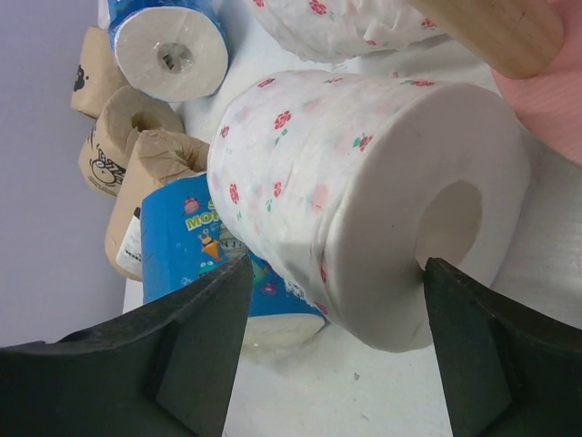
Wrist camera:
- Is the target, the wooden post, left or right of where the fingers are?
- Right.
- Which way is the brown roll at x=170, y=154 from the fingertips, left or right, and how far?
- 0.147 metres left.
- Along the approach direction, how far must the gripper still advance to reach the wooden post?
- Around 0.055 metres.
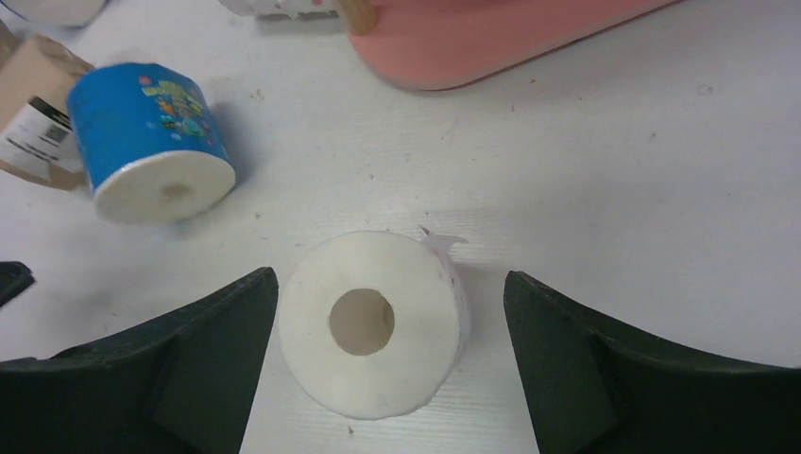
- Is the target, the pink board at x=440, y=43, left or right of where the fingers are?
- Right.
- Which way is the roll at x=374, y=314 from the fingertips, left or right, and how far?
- 0.010 metres left.
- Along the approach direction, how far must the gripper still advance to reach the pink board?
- Around 0.261 metres.
